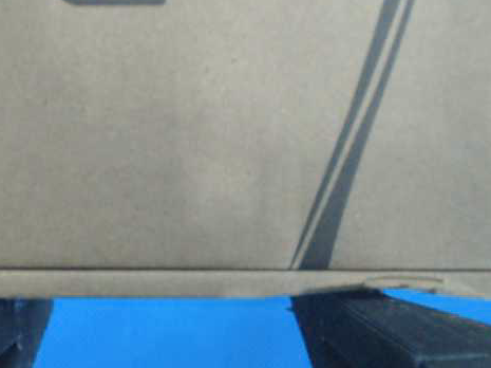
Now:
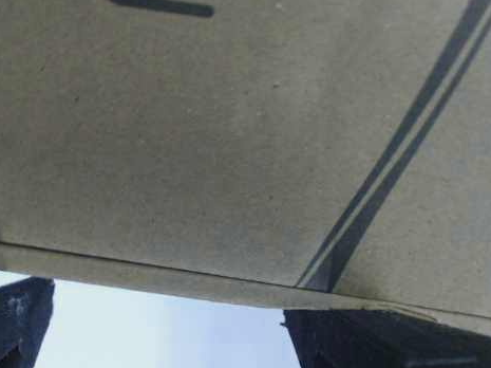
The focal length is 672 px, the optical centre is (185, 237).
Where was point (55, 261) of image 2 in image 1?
moved
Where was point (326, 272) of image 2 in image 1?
moved
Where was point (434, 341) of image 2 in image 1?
on the gripper
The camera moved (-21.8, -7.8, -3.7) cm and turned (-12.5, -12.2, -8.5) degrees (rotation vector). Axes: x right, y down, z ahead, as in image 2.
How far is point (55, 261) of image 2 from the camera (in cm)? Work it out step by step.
Match in image 1: it moved, so can't triangulate
Estimated depth ≈ 13.0 cm
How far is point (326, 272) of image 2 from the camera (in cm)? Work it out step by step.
Match in image 1: it moved, so can't triangulate
Estimated depth ≈ 13.1 cm
